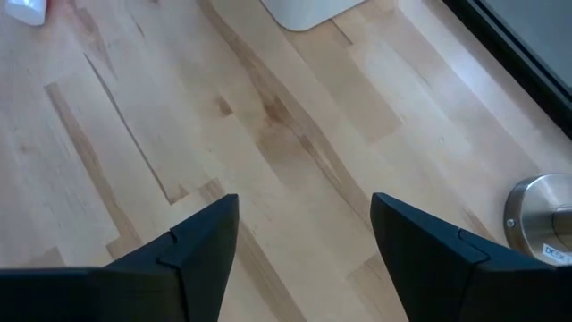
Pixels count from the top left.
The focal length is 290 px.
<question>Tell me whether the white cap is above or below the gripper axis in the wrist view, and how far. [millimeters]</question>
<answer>up 85 millimetres</answer>
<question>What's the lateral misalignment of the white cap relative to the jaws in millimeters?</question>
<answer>left 249 millimetres</answer>
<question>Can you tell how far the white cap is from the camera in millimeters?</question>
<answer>270 millimetres</answer>
